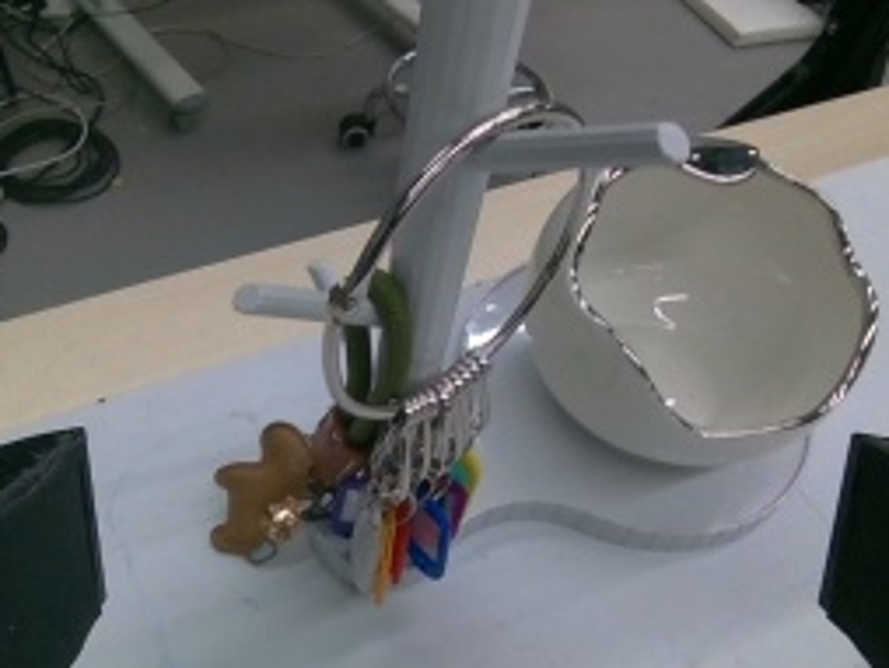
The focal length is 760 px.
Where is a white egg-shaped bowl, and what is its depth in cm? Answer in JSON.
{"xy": [708, 309], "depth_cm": 34.4}
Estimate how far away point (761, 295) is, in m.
0.332
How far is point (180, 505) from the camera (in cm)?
31.4
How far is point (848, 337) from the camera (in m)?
0.300
